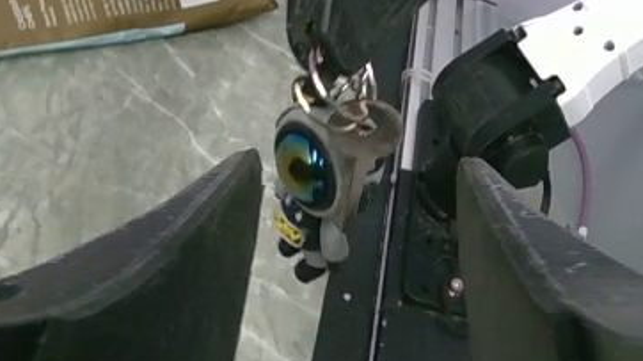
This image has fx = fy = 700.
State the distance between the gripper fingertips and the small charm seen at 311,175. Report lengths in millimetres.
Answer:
approx. 10 mm
